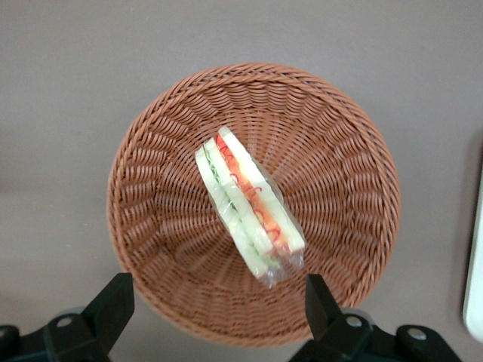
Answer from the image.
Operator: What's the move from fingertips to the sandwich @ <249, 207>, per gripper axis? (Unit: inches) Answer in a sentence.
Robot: The end effector reaches the sandwich @ <249, 207> with its fingertips after moving 0.7 inches to the right, 0.8 inches up and 3.2 inches forward.
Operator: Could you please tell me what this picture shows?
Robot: The picture shows a wrapped sandwich lying in a round reddish-brown wicker basket on a grey surface, with black gripper fingers at the bottom edge.
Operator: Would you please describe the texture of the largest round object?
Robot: It has a woven wicker texture.
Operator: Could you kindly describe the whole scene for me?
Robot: A round reddish-brown wicker basket sits on a plain grey surface, with a sandwich in clear plastic wrapping inside it. Two black gripper fingers reach in from the bottom corners. Part of a whitish object is visible at the right edge.
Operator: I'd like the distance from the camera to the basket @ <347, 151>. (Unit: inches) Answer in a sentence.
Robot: Along the camera's viewing axis, the basket @ <347, 151> is 11.9 inches out.
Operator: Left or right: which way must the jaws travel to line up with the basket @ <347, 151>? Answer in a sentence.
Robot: Relative to my fingers, the basket @ <347, 151> is on my right.
